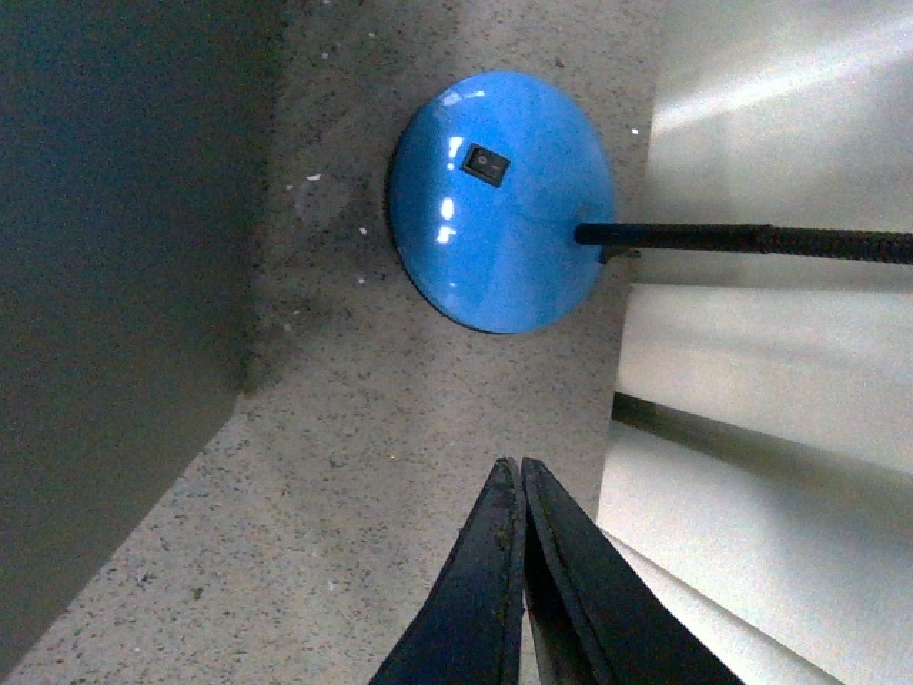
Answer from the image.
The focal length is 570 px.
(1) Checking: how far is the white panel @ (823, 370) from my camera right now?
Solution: 254 mm
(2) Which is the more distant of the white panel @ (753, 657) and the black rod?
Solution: the white panel
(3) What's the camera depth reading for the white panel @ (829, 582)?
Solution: 245 mm
